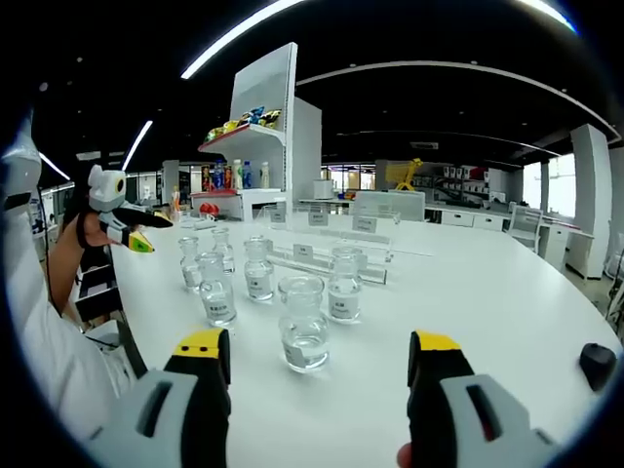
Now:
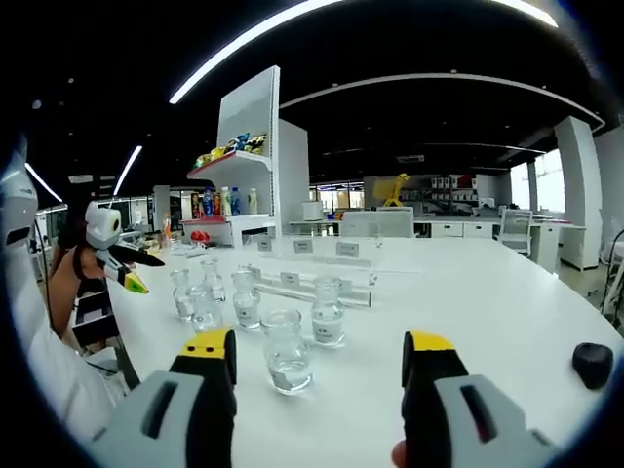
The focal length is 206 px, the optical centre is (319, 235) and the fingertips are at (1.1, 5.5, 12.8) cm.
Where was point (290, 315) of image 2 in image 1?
[313, 283]
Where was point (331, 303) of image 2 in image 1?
[350, 276]
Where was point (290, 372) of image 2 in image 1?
[306, 348]
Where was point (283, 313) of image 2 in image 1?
[304, 280]
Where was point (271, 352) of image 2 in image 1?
[286, 324]
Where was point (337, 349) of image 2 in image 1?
[353, 325]
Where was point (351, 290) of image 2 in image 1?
[365, 267]
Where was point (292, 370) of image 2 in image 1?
[307, 345]
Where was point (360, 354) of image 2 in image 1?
[375, 332]
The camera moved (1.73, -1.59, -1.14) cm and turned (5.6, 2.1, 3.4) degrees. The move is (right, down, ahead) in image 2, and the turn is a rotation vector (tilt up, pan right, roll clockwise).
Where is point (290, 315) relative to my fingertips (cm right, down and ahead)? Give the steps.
Same point in image 1: (313, 283)
Lens distortion: too large to triangulate
Depth ~ 17.6 cm
Right of the camera ~ -2.6 cm
Down from the camera ~ 7.3 cm
Offset = (right, down, depth) - fingertips = (-2.6, 7.3, 17.6) - (1.1, 5.5, 12.8) = (-3.7, 1.8, 4.8) cm
Would the fingertips close on that exact spot? no
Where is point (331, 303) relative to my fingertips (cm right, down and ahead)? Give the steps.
Same point in image 1: (350, 276)
Lens distortion: small
With the camera's turn undone = (350, 276) rotated by (-5.6, -2.1, -3.4) degrees = (346, 295)
Shift in x = 346 - 331 = 15 px
Pixels from centre = 346 - 319 = 27 px
Depth = (focal length * move right - pixels from centre * move ahead) / shift = (206 * 1.73 - 27 * (-1.14)) / 15 = (356.38 - (-30.78)) / 15 = 387.16 / 15 = 25.8 cm
Right of the camera ~ 1.6 cm
Down from the camera ~ 8.9 cm
Offset = (right, down, depth) - fingertips = (1.6, 8.9, 25.8) - (1.1, 5.5, 12.8) = (0.5, 3.4, 13.0) cm
Would the fingertips close on that exact spot? no
